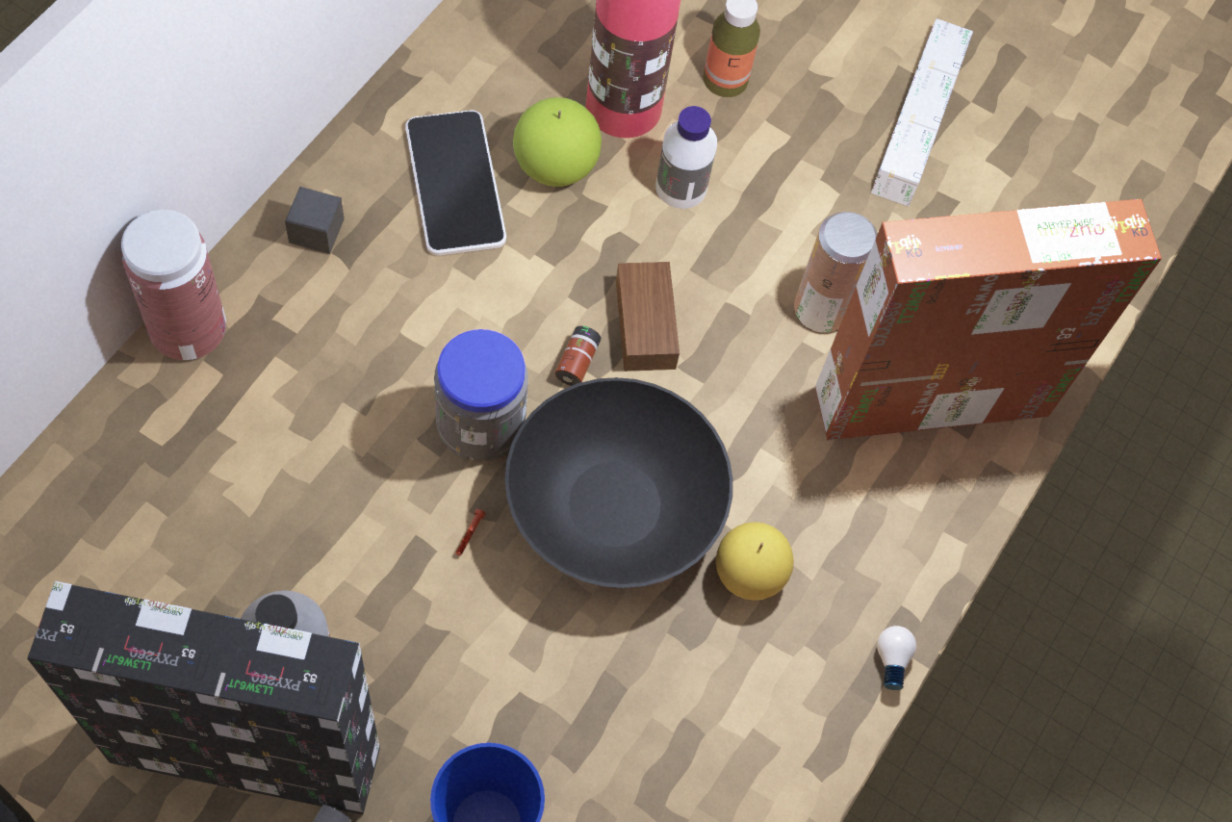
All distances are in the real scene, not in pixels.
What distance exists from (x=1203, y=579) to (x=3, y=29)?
6.490 ft

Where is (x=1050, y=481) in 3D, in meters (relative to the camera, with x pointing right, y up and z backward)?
(0.623, -0.101, -2.389)

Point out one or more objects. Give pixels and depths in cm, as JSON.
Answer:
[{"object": "box", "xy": [212, 696], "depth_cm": 108.7}, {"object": "jar", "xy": [173, 284], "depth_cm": 137.9}]

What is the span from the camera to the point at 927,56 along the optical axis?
1659 millimetres

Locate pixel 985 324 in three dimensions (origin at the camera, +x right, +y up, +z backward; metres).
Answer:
(0.298, 0.070, -1.346)

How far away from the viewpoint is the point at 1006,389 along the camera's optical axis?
1469 millimetres

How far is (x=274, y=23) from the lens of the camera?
4.668 ft

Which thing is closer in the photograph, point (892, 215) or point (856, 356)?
point (856, 356)

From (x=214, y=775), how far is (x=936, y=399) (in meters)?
0.69

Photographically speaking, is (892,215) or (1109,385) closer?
(892,215)

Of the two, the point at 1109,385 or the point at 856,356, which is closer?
the point at 856,356

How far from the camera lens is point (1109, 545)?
235.3cm

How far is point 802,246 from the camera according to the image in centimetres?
160.1

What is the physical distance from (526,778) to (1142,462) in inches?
55.72

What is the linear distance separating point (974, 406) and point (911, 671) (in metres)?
0.25

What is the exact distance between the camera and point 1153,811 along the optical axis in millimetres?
2190

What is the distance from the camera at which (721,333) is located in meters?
1.55

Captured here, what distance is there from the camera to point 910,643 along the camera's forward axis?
140.2 cm
